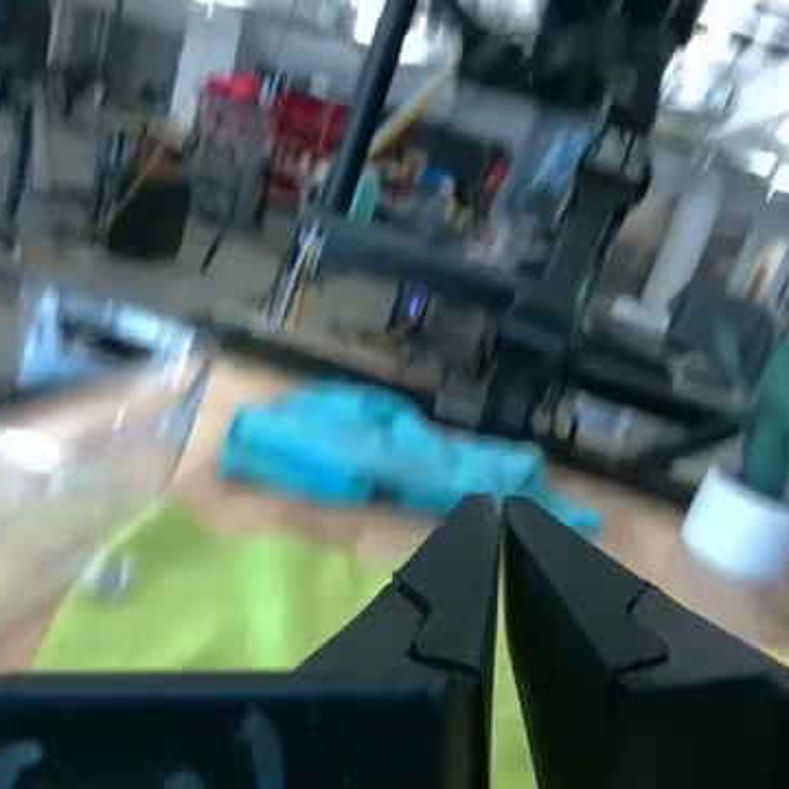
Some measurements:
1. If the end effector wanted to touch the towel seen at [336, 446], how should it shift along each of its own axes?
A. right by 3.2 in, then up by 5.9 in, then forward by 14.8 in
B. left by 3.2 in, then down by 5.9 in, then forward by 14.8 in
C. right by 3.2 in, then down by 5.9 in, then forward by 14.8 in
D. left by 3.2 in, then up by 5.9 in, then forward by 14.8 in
B. left by 3.2 in, then down by 5.9 in, then forward by 14.8 in
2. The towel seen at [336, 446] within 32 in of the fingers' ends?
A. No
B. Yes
B. Yes
